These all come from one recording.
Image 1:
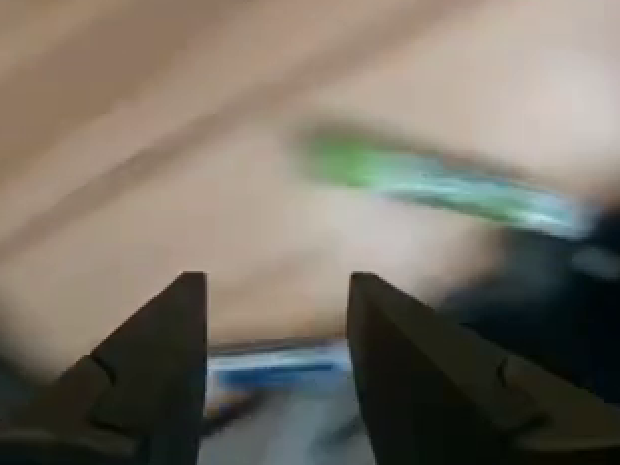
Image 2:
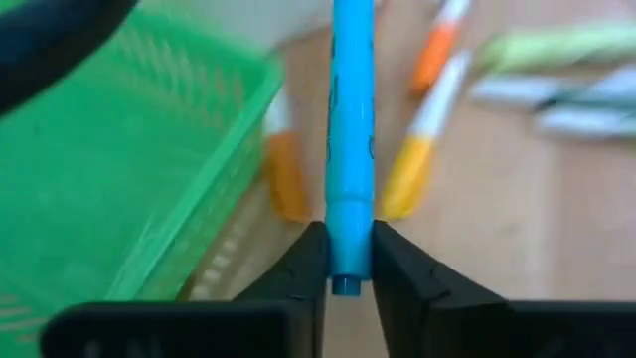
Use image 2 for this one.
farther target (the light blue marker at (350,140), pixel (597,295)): pixel (597,295)
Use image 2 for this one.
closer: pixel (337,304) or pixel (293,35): pixel (337,304)
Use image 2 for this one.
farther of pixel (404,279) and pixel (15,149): pixel (15,149)
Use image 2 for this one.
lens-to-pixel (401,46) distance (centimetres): 16.6
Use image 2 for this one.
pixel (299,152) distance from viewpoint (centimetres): 14.5
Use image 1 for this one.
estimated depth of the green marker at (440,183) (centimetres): 27.8
